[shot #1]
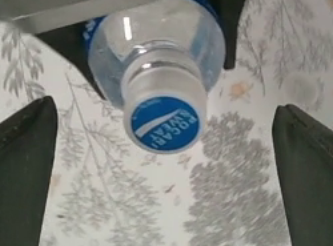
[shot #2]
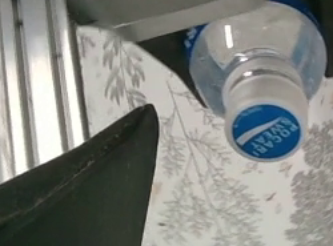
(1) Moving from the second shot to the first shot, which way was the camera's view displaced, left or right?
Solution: right
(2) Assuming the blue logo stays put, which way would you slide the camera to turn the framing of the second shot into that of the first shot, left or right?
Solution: right
